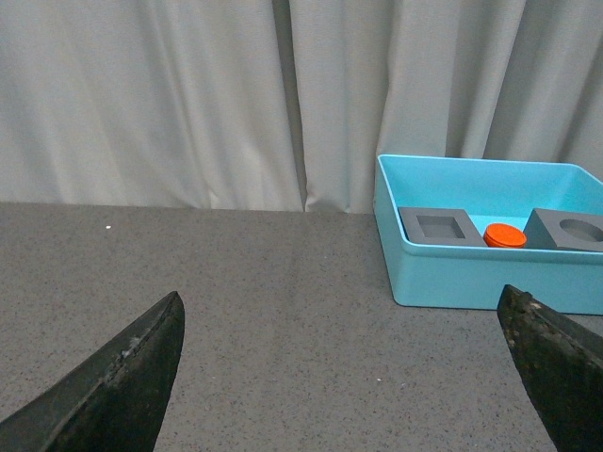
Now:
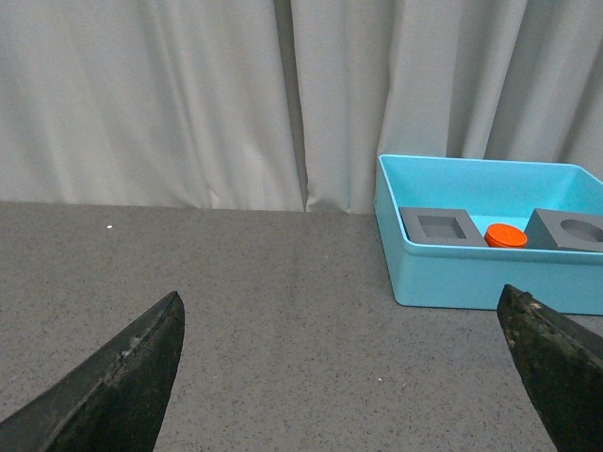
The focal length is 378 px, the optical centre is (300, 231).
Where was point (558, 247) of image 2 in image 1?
[557, 247]
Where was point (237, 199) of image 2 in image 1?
[236, 199]
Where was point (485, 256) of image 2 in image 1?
[484, 256]
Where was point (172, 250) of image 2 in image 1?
[171, 250]
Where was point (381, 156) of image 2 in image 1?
[380, 156]
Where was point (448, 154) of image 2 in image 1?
[447, 154]
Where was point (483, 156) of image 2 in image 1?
[482, 156]
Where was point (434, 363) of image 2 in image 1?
[433, 364]
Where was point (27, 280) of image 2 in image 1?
[26, 280]
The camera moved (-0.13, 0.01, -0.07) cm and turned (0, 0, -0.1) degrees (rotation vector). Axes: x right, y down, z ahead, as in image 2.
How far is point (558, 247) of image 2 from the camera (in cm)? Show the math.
Same point in image 1: (557, 247)
Lens distortion: small
With the camera's turn undone = (557, 247) rotated by (0, 0, 0.1) degrees = (557, 247)
Parallax in x = 557 - 558 = -1 px, too small to triangulate
Depth: about 44.4 cm
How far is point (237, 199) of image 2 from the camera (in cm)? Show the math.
Same point in image 1: (236, 199)
Lens distortion: small
With the camera's turn undone = (236, 199) rotated by (0, 0, 0.1) degrees = (236, 199)
Parallax in x = 236 - 237 = -1 px, too small to triangulate
Depth: about 64.4 cm
